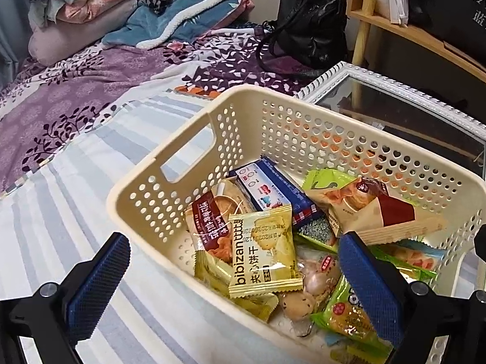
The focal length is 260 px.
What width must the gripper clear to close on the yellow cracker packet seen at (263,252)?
4.6 cm
